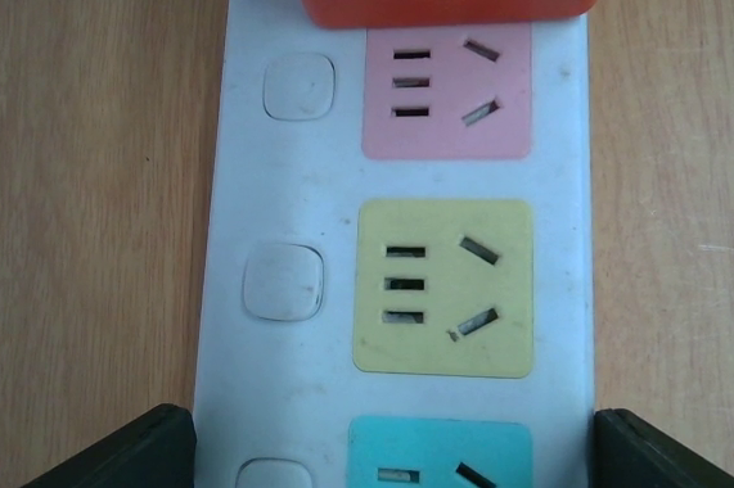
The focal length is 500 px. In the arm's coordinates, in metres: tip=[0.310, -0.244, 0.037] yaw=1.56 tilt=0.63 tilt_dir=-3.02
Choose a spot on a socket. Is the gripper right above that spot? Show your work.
Socket: pixel (444, 265)
Going straight down, the gripper lands at: (393, 436)
Offset right in the picture ≈ 0.010 m
Offset up in the picture ≈ 0.032 m
Picture right, in the arm's axes = (cos(yaw), sin(yaw)) = (cos(1.56), sin(1.56)) = (0.011, 1.000)
Picture up, in the arm's axes = (-sin(yaw), cos(yaw)) = (-1.000, 0.011)
Move = offset right × picture right + offset up × picture up = 0.010 × (0.011, 1.000) + 0.032 × (-1.000, 0.011) = (-0.032, 0.010) m
Target = tip + move = (0.310, -0.244) + (-0.032, 0.010) = (0.278, -0.234) m
Distance to move = √((-0.032)² + 0.010²) = 0.034 m
Lined up (within 0.02 m)? 0.034 ≥ 0.02, so no
